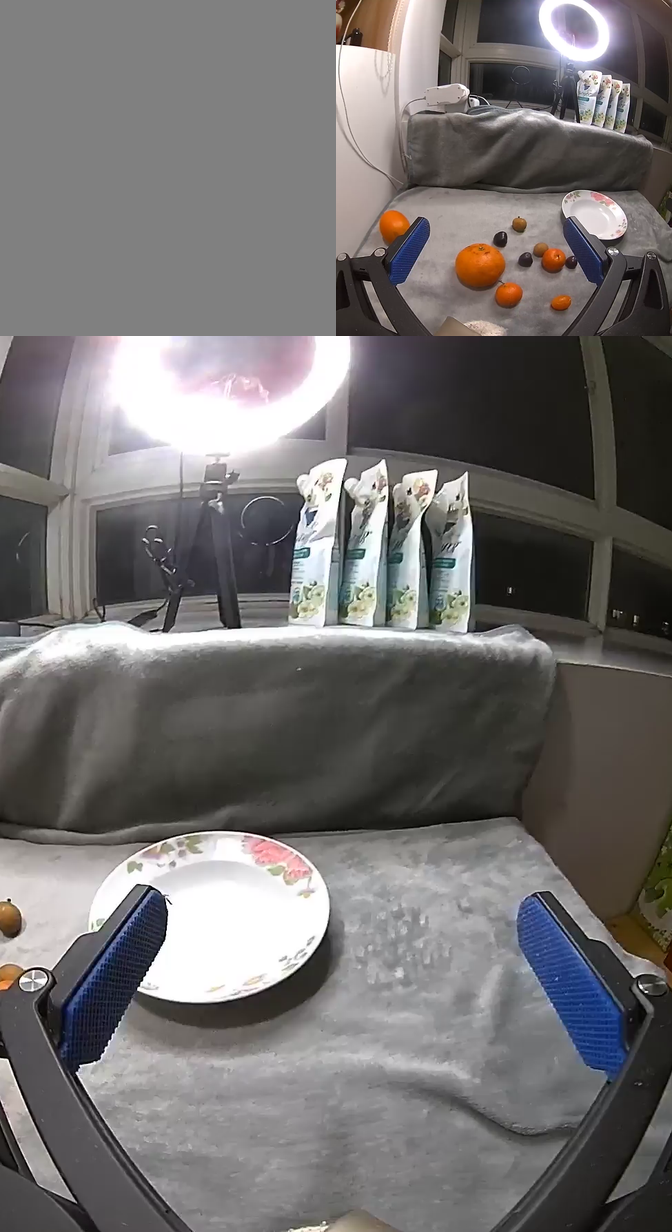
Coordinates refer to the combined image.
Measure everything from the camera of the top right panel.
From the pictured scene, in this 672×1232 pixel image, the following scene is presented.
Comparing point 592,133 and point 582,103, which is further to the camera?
point 582,103

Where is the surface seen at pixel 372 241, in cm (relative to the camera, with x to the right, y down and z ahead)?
(-26.3, 14.8, 21.0)

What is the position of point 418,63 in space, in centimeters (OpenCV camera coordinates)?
(-28.1, -35.2, 38.8)

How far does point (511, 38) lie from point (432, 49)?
0.645m

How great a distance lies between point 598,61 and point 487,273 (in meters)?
1.456

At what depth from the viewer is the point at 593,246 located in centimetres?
6.9

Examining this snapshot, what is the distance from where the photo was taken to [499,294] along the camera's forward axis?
0.161m

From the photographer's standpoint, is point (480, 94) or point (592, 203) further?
point (480, 94)

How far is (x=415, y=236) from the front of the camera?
0.268 feet

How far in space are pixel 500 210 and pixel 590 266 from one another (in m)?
0.300

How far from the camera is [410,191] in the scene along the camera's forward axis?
14.63 inches

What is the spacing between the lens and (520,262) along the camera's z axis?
0.750 ft

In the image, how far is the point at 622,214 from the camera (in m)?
0.308

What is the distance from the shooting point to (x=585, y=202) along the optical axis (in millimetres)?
378

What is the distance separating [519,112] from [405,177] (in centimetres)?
38.0

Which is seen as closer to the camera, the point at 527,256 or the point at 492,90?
the point at 527,256

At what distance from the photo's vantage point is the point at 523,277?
208mm

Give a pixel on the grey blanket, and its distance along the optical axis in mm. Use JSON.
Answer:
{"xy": [461, 206], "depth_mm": 355}
